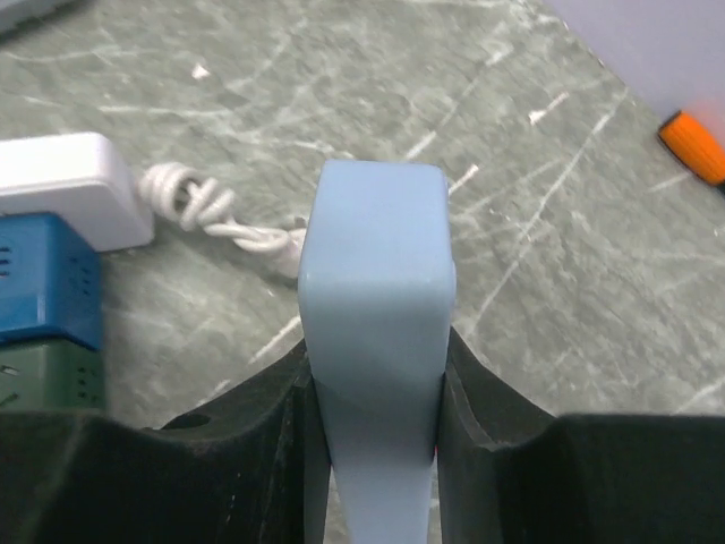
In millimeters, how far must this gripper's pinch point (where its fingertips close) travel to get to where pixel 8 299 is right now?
192

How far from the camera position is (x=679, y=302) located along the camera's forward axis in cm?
35.0

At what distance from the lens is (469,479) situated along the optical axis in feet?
0.230

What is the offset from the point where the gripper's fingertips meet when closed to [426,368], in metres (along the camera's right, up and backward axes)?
(0.005, -0.002, 0.049)

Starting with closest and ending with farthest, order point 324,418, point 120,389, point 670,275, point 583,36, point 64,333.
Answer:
1. point 324,418
2. point 64,333
3. point 120,389
4. point 670,275
5. point 583,36

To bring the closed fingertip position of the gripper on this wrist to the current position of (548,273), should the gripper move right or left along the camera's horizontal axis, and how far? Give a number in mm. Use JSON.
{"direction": "right", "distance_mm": 127}

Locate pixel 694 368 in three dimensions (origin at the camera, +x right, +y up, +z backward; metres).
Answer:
(0.243, -0.071, -0.337)

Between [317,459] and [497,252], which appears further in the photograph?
[497,252]

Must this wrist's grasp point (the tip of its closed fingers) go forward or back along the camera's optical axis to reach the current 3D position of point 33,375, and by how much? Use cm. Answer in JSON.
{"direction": "forward", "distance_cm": 9.1}

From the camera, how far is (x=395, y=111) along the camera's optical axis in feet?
1.197

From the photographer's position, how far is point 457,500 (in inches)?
3.45

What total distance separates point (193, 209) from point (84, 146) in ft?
0.185

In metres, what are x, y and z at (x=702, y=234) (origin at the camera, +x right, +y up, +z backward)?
(0.272, 0.030, -0.367)

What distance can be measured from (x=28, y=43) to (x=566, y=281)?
0.404 meters

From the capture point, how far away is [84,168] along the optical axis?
0.244 m

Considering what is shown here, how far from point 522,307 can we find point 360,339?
267mm

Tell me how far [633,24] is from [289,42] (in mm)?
267

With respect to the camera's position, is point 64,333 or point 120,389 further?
point 120,389

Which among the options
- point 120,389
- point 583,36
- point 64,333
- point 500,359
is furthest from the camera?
point 583,36

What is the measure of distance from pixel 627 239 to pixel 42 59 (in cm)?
43.2

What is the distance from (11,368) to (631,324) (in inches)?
14.62

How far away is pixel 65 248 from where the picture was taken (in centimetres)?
26.2

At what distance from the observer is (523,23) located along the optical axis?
1.315 feet

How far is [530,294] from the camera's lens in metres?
0.339

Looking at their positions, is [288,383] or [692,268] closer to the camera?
[288,383]

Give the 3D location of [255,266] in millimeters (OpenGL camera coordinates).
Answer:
(-68, 3, -324)

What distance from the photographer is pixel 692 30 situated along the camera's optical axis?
13.05 inches
